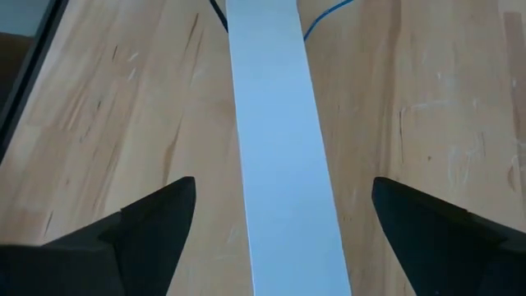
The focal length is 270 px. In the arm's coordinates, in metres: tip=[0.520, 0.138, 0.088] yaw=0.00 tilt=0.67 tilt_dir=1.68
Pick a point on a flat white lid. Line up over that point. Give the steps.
Flat white lid: at (283, 164)
Going straight down, the gripper lands at: (289, 203)
Gap right in the image ~ -0.003 m
Gap up in the image ~ 0.022 m
Image right, in the arm's axes = (cos(yaw), sin(yaw)) = (cos(0.00), sin(0.00)) = (1.000, 0.000)
Image up, in the arm's axes = (-sin(yaw), cos(yaw)) = (0.000, 1.000)
Move = gap right * image right + gap up * image up = -0.003 * (1.000, 0.000) + 0.022 * (0.000, 1.000) = (-0.003, 0.022) m
New position = tip + move = (0.520, 0.138) + (-0.003, 0.022) = (0.517, 0.160) m
Length of the move = sqrt((-0.003)**2 + 0.022**2) = 0.022 m
Lined up to begin with (within 0.02 m)? 0.022 >= 0.02, so no
